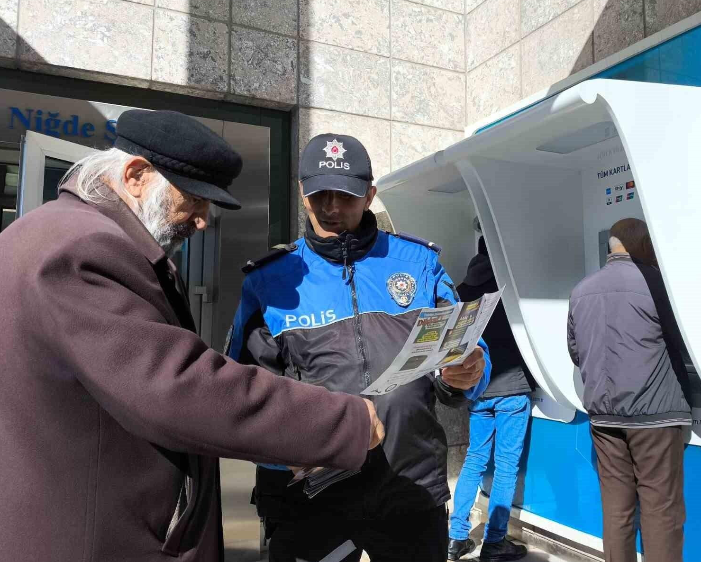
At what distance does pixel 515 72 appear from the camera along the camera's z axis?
4.26m

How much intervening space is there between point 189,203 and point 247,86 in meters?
2.81

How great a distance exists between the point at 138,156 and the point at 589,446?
10.4ft

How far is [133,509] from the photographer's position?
1066mm

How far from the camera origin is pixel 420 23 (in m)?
4.53

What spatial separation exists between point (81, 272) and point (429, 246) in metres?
1.23

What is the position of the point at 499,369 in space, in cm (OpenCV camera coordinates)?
(95, 57, 390)

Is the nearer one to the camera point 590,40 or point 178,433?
point 178,433

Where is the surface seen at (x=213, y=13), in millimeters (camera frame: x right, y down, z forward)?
(-854, -1675, 3853)

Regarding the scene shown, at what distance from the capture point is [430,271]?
196cm

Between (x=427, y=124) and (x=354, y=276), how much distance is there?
295cm

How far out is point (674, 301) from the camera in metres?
2.51

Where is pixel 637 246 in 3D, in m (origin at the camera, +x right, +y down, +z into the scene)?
(1.41, -0.17, 3.00)

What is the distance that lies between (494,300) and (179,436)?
80cm

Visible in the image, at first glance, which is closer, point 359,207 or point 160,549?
point 160,549

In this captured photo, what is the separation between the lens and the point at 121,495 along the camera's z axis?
1053mm

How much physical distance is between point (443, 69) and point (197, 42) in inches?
72.3

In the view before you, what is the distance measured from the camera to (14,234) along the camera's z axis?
108 cm

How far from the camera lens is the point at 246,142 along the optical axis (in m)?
4.03

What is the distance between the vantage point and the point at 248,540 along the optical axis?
3.76 meters

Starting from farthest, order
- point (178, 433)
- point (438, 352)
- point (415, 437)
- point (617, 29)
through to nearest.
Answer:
point (617, 29)
point (415, 437)
point (438, 352)
point (178, 433)

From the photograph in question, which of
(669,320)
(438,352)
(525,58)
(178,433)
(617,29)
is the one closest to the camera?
(178,433)
